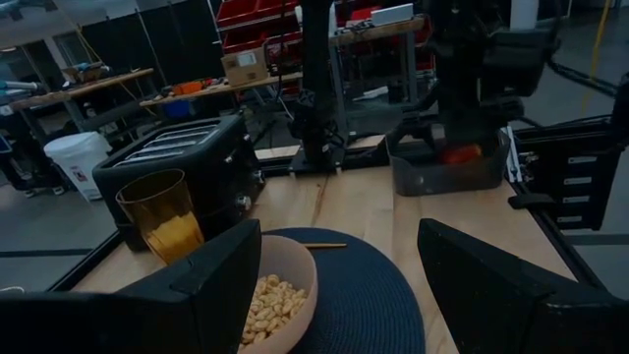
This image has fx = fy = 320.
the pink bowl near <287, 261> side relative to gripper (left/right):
left
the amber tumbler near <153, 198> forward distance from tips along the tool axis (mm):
284
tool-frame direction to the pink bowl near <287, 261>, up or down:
down
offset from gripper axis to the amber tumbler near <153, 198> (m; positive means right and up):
-0.22, -0.11
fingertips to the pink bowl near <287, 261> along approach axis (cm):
26
